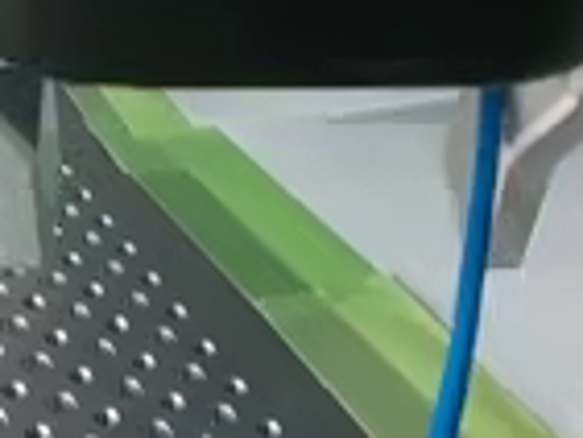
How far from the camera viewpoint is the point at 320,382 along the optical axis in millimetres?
368

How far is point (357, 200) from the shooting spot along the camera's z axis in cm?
47.1

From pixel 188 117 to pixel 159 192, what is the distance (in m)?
0.07

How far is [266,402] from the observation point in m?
0.35

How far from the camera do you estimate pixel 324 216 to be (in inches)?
17.96

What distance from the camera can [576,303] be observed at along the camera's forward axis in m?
0.43

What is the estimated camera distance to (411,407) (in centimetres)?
36.2

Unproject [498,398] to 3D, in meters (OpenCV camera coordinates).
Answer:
(0.059, 0.052, 0.372)

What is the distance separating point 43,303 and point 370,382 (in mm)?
104

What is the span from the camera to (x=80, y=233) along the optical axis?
42.6 centimetres

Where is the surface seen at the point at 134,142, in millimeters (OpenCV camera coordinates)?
(-62, -30, 493)

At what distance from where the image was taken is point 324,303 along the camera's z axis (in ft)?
1.33

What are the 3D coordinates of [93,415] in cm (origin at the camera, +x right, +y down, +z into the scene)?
(-5.4, 5.4, 34.1)

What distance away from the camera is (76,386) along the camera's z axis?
0.35 meters
